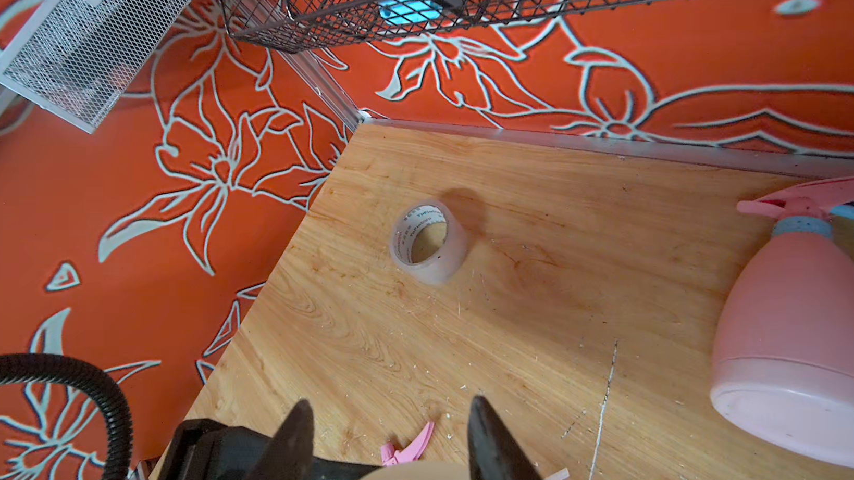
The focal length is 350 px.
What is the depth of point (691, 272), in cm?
31.0
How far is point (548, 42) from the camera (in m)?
0.366
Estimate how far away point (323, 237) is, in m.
0.624
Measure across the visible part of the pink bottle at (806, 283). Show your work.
Actual span ≈ 19.0 cm
Endpoints: (806, 184), (806, 455)
Apparent span = 455 - 184 = 271 px
